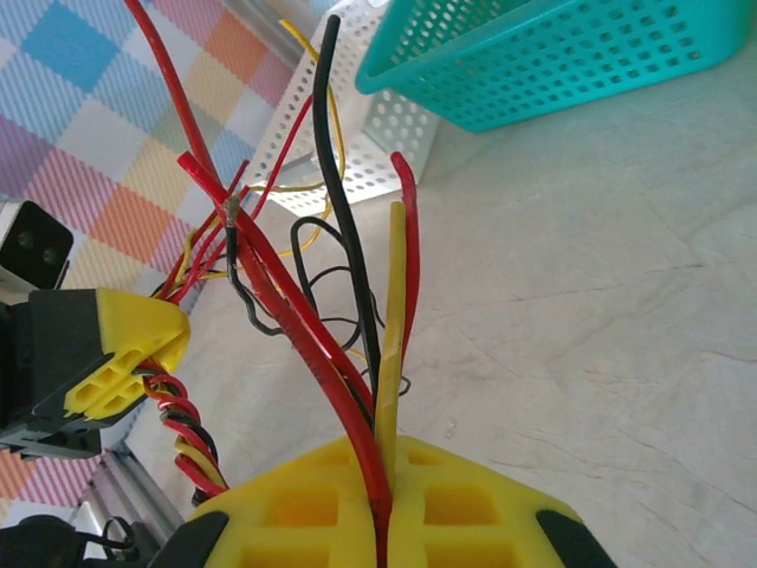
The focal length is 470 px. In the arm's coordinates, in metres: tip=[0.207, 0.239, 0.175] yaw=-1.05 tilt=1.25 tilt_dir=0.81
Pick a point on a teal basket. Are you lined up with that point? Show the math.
Teal basket: at (490, 64)
Spot straight below the gripper: (647, 562)
Error right in the picture ≈ 0.026 m (measured parallel to the ground, though from here the point appears left of the landing spot)
Error up in the picture ≈ 0.265 m
Picture right, in the arm's axes = (cos(yaw), sin(yaw)) = (cos(-1.05), sin(-1.05)) = (0.498, -0.867)
Picture up, in the arm's axes = (-sin(yaw), cos(yaw)) = (0.867, 0.498)
Move = error right * picture right + error up * picture up = 0.026 * (0.498, -0.867) + 0.265 * (0.867, 0.498) = (0.243, 0.109) m
Target = tip + move = (0.207, 0.239) + (0.243, 0.109) = (0.450, 0.348) m
Length of the move = sqrt(0.243^2 + 0.109^2) = 0.266 m
Lined up (within 0.02 m)? 0.266 >= 0.02, so no
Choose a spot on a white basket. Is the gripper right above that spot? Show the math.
White basket: at (382, 123)
Spot straight below the gripper: (647, 562)
Error right in the picture ≈ -0.072 m
Error up in the picture ≈ 0.316 m
Picture right, in the arm's axes = (cos(yaw), sin(yaw)) = (cos(-1.05), sin(-1.05)) = (0.498, -0.867)
Picture up, in the arm's axes = (-sin(yaw), cos(yaw)) = (0.867, 0.498)
Move = error right * picture right + error up * picture up = -0.072 * (0.498, -0.867) + 0.316 * (0.867, 0.498) = (0.238, 0.220) m
Target = tip + move = (0.207, 0.239) + (0.238, 0.220) = (0.445, 0.459) m
Length of the move = sqrt(0.238^2 + 0.220^2) = 0.324 m
Lined up (within 0.02 m)? 0.324 >= 0.02, so no
